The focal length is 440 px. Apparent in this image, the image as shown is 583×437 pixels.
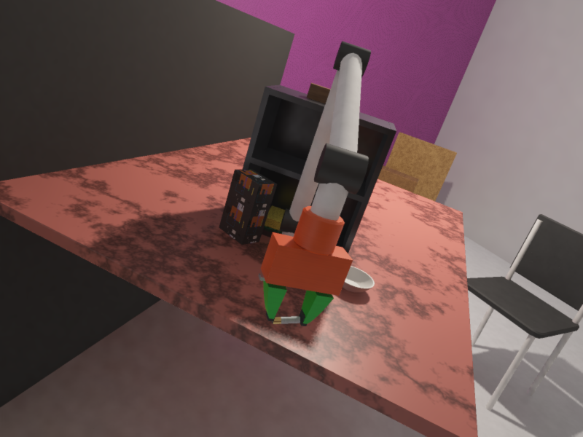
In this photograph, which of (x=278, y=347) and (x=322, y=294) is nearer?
(x=322, y=294)

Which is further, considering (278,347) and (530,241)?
(530,241)

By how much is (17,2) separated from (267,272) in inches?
30.77

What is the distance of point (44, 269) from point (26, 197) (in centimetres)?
35.9

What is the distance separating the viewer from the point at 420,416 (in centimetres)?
72.4

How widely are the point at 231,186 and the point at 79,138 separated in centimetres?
45.6

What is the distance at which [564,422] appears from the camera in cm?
214.5

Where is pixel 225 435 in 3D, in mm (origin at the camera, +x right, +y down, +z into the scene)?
(-224, 735, 1490)

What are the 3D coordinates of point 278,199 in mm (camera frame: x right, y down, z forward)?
(-39, -57, 1346)

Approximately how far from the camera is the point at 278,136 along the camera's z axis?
1286mm

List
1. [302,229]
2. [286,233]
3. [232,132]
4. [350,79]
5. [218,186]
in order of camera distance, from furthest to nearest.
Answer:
1. [232,132]
2. [218,186]
3. [286,233]
4. [350,79]
5. [302,229]

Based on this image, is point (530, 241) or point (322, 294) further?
point (530, 241)

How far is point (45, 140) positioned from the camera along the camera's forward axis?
1.10m

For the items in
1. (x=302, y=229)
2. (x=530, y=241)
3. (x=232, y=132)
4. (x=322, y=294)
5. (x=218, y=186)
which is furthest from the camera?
(x=530, y=241)

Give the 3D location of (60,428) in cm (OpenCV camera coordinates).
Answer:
(-70.2, 63.8, 133.2)

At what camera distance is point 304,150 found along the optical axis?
1285mm

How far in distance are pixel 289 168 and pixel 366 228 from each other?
1.577 ft

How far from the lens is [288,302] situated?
0.92 m

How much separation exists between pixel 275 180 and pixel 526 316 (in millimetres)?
1429

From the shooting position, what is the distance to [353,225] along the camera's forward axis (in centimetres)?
114.4

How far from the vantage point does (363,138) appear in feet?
4.08

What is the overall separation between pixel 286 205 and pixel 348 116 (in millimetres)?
678

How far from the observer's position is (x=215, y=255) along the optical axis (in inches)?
39.87
